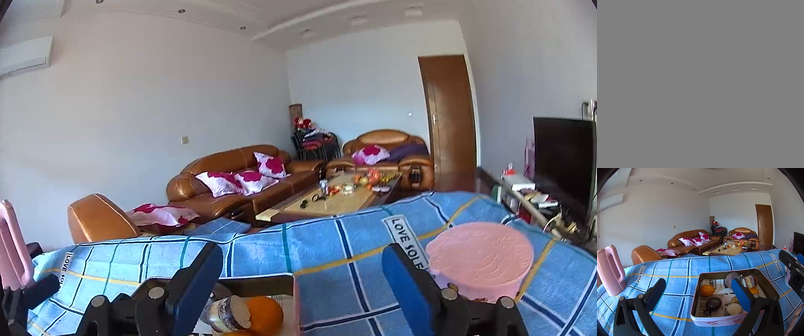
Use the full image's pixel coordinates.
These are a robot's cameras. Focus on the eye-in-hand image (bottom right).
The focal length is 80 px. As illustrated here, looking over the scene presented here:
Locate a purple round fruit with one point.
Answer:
(730, 278)

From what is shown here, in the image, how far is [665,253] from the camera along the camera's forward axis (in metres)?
1.319

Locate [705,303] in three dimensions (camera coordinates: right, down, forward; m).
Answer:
(0.019, 0.123, 0.181)

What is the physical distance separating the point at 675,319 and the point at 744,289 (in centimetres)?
16.7

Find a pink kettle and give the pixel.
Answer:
(610,270)

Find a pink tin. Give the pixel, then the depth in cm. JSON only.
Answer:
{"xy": [720, 321], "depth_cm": 10.1}

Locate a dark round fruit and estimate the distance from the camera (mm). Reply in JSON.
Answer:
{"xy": [713, 303], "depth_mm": 153}

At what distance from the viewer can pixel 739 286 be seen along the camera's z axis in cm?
8.3

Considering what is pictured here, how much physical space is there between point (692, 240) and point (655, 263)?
2207 millimetres

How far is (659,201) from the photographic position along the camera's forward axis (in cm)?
190.9

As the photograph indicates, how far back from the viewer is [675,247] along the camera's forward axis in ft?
7.253

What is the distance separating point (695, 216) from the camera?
325.1 centimetres

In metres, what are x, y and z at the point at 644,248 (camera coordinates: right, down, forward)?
(-0.813, -0.121, 1.008)

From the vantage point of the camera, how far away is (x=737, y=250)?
4.788 feet

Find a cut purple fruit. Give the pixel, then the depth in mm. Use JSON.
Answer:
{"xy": [749, 282], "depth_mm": 154}

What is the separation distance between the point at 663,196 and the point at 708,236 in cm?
242.7

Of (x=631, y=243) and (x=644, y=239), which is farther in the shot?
(x=644, y=239)

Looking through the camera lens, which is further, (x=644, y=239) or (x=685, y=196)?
(x=685, y=196)

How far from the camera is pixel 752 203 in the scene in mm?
2582

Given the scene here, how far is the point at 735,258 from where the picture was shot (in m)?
0.289

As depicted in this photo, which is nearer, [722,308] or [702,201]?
[722,308]

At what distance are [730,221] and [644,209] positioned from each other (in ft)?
12.659
